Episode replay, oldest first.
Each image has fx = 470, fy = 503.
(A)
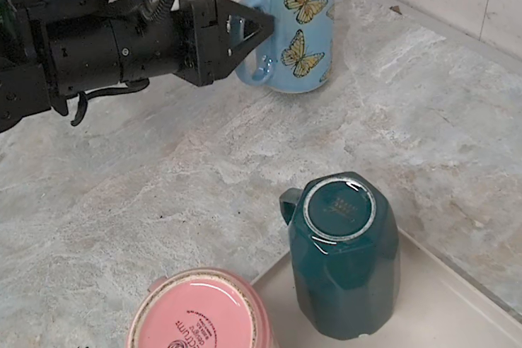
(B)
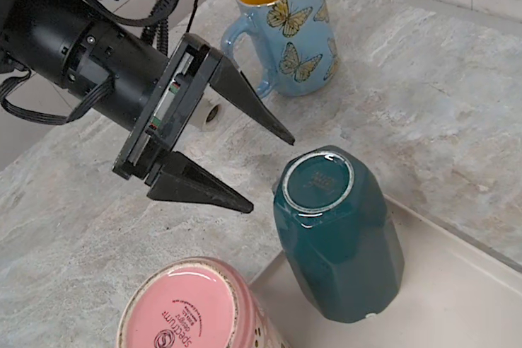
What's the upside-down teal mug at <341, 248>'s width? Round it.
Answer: Approximately 0.07 m.
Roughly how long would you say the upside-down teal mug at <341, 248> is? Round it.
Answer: Approximately 0.12 m.
